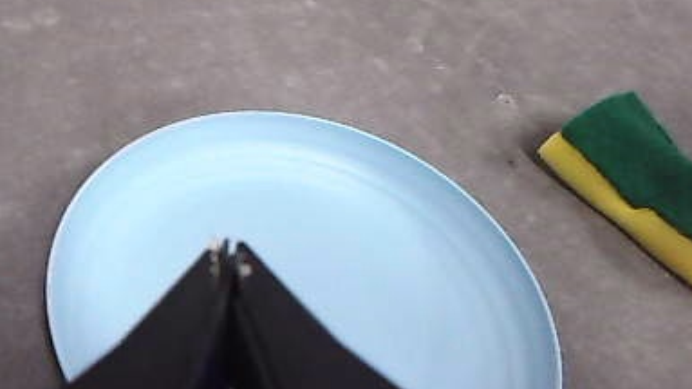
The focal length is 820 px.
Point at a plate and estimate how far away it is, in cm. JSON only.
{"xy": [369, 234], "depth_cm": 37.8}
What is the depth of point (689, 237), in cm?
39.2
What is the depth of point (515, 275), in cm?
35.3
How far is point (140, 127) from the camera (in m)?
0.414
